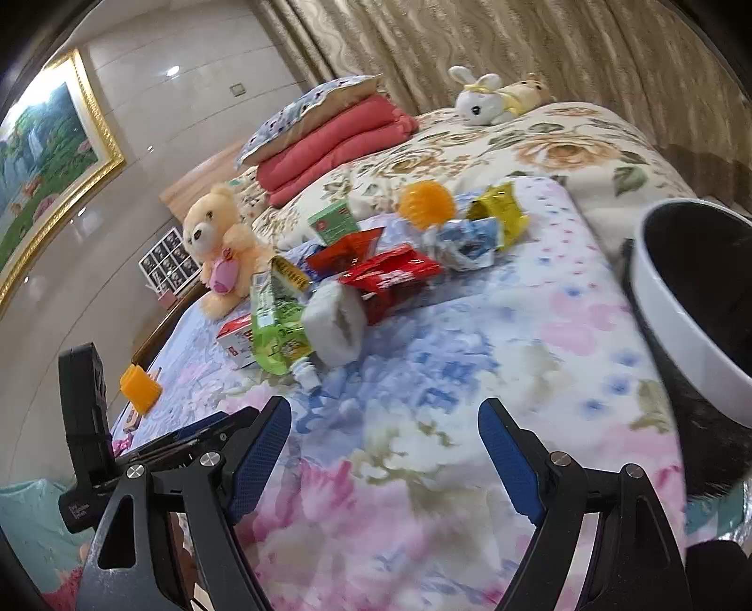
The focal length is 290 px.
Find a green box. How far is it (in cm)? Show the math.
Position in the image: (334, 220)
Opposite edges: (315, 233), (351, 214)
Span in pixels = √((351 − 315)² + (233 − 214)²) = 41 px
Real span ≈ 4.6 cm
Distance = focal length × real span ÷ span in pixels = 290 × 4.6 ÷ 41 = 32.5 cm
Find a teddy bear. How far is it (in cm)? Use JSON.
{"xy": [221, 244], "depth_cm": 41.3}
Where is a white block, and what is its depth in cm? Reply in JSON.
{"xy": [334, 325], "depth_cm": 20.0}
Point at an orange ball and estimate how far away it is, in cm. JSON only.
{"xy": [426, 202], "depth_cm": 30.6}
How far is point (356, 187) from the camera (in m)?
0.63
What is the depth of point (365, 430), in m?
0.18
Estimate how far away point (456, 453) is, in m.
0.14
